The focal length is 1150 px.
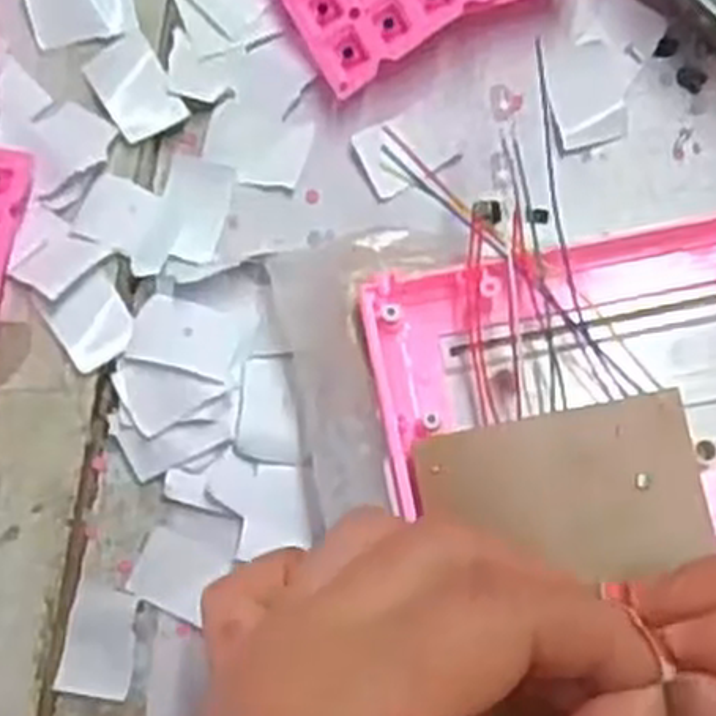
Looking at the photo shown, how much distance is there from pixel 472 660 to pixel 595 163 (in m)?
0.18

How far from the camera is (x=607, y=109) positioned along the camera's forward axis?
33.4 centimetres

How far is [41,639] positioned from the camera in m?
0.30

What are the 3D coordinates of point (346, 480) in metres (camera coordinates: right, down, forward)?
(-0.003, 0.031, 0.292)

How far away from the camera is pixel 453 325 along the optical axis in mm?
295

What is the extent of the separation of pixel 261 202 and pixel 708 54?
0.447 feet

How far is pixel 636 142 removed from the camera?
333 millimetres

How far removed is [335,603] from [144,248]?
147mm

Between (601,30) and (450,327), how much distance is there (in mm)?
108

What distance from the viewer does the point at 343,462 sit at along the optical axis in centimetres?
29.3

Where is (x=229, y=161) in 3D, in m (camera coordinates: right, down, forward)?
(-0.037, -0.056, 0.335)

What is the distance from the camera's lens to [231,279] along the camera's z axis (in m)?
0.32

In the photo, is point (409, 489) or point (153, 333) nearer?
point (409, 489)

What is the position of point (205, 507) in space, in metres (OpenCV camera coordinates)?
(-0.042, 0.041, 0.315)

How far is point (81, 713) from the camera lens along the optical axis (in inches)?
12.23

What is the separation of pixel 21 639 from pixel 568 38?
0.23 metres

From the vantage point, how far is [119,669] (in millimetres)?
309

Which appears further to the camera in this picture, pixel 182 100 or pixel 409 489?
pixel 182 100

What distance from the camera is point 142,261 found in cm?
32.3
